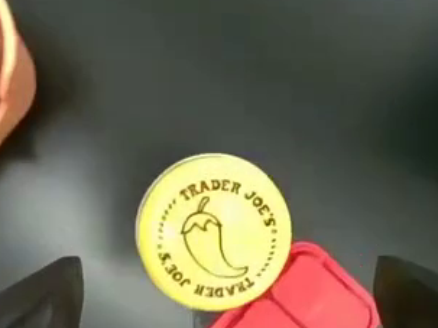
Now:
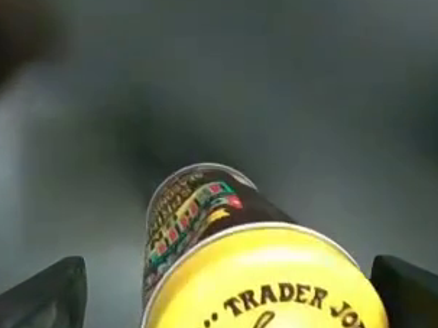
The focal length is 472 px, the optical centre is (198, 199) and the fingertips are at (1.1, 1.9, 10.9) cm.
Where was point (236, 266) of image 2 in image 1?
[185, 171]
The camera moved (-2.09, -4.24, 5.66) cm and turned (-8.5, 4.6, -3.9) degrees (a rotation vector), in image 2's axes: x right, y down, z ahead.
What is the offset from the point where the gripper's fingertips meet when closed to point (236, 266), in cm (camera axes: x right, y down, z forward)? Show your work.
Match in image 1: (185, 171)
Lens distortion: small
Corrected for the turn = (185, 171) rotated by (8.5, -4.6, 3.9) degrees = (151, 97)
Parallax in y = 97 - 266 = -169 px
Pixels from centre = 97 - 199 = -102 px
Depth = (focal length * move down - pixels from centre * move ahead) / parallax = (472 * (-4.24) - (-102) * 5.66) / (-169) = (-2001.28 - (-577.32)) / (-169) = -1423.96 / (-169) = 8.4 cm
Right of the camera = (x - centre x) * depth / focal length = (236 - 198) * 8.4 / 472 = 0.7 cm
Down from the camera = (y - centre y) * depth / focal length = (266 - 199) * 8.4 / 472 = 1.2 cm
From the fingertips = (right, down, depth) - fingertips = (0.7, 1.2, 8.4) - (1.1, 1.9, 10.9) = (-0.4, -0.7, -2.5) cm
Between the fingers? maybe
